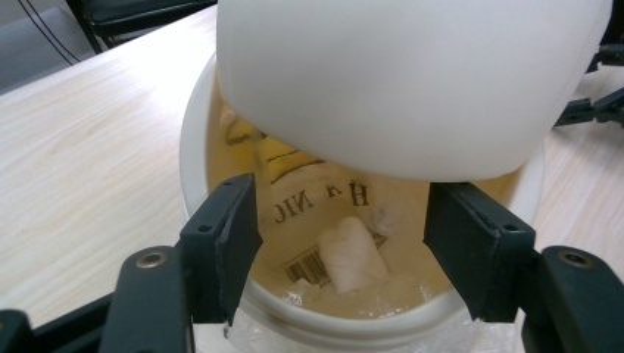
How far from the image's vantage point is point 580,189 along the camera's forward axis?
0.286 m

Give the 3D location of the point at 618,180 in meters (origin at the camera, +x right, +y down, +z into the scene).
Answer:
(0.282, 0.003, 0.292)

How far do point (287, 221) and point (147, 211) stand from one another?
120mm

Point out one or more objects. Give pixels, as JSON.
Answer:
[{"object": "tilted lid", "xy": [411, 81]}]

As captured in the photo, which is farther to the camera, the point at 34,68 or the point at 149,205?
the point at 34,68

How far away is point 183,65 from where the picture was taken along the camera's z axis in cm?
36.9

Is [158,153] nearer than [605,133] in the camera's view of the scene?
Yes

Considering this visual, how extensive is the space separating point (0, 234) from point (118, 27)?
0.807 meters

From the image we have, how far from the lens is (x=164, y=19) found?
2.912 feet

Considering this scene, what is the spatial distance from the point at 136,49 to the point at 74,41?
1.047m

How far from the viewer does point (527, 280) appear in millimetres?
68

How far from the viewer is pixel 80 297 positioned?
22.8 cm

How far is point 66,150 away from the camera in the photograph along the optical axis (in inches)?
11.75

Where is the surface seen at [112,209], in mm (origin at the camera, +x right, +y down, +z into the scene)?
(-168, 28, 266)

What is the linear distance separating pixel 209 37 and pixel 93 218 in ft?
0.842

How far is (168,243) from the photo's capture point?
0.827 ft

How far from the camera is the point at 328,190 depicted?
261 millimetres

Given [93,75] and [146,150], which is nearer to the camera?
[146,150]
